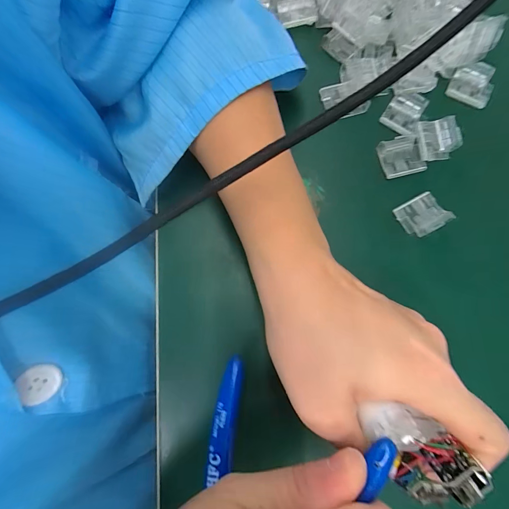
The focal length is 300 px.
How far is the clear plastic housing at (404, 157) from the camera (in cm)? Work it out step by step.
Edges: (379, 162), (419, 150)
Real span: about 2.9 cm
Span in the image = sqrt((419 - 379)^2 + (162 - 150)^2) = 42 px
Depth = focal length * real span / span in the image = 300 * 2.9 / 42 = 20.7 cm
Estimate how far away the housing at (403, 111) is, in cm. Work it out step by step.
Edges: (417, 93), (395, 132)
Real span: about 3.2 cm
Span in the image = sqrt((417 - 395)^2 + (132 - 93)^2) = 45 px
Depth = focal length * real span / span in the image = 300 * 3.2 / 45 = 21.3 cm
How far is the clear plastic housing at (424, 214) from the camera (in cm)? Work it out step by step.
Edges: (408, 234), (449, 211)
Real span: about 3.2 cm
Span in the image = sqrt((449 - 408)^2 + (234 - 211)^2) = 47 px
Depth = focal length * real span / span in the image = 300 * 3.2 / 47 = 20.4 cm
